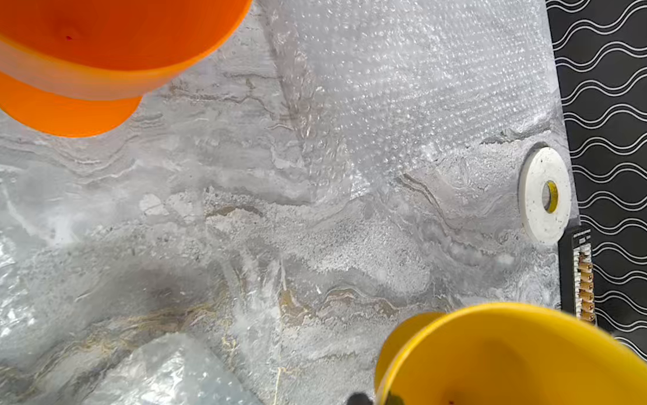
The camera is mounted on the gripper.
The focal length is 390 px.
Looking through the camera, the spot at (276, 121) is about 30 cm away.
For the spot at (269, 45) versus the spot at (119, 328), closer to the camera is the spot at (119, 328).
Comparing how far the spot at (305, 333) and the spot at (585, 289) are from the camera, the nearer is the spot at (305, 333).
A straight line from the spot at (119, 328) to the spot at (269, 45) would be 20 cm long.
